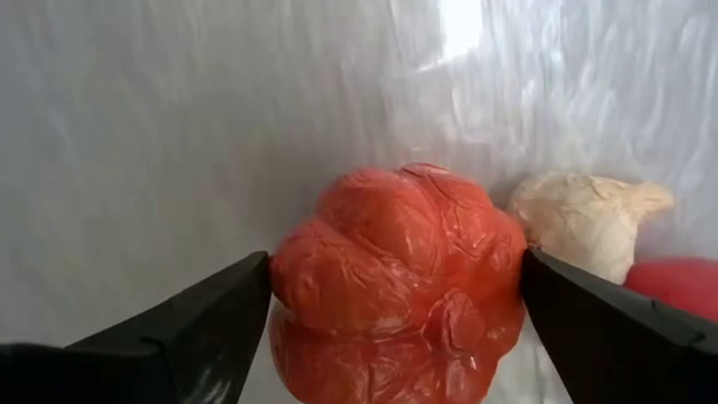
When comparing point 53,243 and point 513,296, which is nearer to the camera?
point 513,296

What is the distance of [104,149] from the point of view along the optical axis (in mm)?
144

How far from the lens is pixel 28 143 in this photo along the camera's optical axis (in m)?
0.14

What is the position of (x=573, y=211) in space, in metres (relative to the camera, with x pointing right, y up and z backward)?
(0.070, -0.003, -0.121)

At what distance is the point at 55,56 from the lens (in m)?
0.14

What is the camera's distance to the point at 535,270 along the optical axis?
9.7 cm

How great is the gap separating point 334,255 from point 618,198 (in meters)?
0.10

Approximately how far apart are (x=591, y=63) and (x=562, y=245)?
68 mm

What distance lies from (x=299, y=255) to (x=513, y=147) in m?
0.10

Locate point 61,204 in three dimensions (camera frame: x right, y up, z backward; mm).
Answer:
(-120, -1, -150)

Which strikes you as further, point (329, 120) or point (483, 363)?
point (329, 120)

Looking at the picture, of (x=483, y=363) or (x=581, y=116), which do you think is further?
(x=581, y=116)

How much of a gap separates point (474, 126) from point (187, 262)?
129mm

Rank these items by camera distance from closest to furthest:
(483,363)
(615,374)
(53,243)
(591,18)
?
(615,374)
(483,363)
(591,18)
(53,243)

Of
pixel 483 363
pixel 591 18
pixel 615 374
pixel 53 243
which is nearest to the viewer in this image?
pixel 615 374

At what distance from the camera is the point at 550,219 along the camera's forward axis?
0.12 metres

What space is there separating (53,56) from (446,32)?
0.14 metres

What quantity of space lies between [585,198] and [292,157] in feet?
0.34

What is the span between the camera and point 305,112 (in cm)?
14.0

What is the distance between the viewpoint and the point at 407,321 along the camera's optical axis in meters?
0.09

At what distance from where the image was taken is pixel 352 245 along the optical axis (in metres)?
0.09

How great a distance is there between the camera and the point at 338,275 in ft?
0.29

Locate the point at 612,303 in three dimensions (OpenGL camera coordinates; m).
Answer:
(0.050, -0.020, -0.072)
